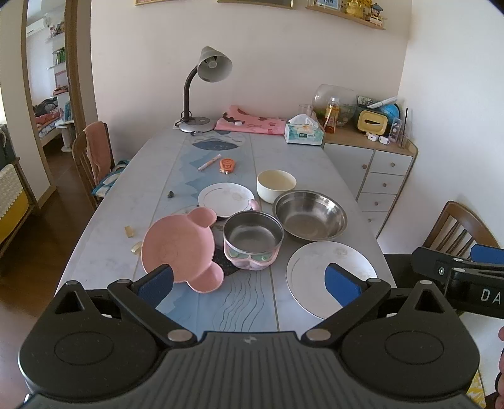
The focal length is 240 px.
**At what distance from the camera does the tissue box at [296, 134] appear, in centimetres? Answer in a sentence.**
Looking through the camera, the tissue box at [296, 134] is about 97.5 centimetres away.

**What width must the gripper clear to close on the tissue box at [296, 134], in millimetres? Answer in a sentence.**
The estimated width of the tissue box at [296, 134] is 88 millimetres.

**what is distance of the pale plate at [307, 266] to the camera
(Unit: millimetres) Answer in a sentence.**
Seen from the camera, the pale plate at [307, 266] lies at a depth of 491 millimetres.

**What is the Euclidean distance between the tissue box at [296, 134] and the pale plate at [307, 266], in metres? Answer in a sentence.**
Measured in 3D, the distance from the tissue box at [296, 134] to the pale plate at [307, 266] is 0.665 metres.

